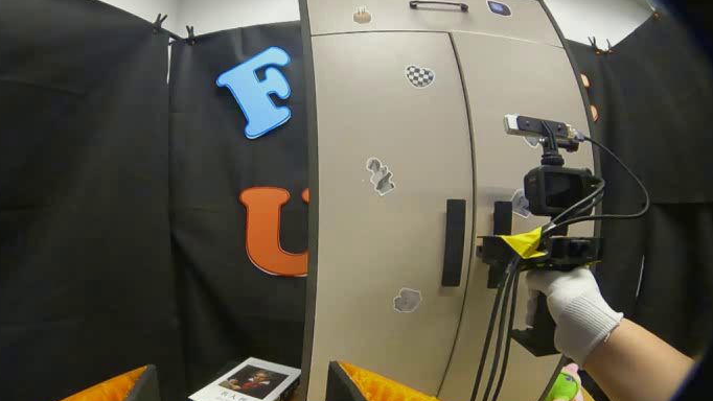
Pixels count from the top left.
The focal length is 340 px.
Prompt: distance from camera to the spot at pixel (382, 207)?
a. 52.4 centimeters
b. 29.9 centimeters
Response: a

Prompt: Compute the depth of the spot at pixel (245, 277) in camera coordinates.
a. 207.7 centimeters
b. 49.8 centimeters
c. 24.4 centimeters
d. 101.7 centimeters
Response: d

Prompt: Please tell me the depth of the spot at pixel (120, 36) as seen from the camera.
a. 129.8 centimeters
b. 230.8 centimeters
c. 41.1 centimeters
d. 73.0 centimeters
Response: d

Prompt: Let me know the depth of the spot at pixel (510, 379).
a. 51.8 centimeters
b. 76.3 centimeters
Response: a

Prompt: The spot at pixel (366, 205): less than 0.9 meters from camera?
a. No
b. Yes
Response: b

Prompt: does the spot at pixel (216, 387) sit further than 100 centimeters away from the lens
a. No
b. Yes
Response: a

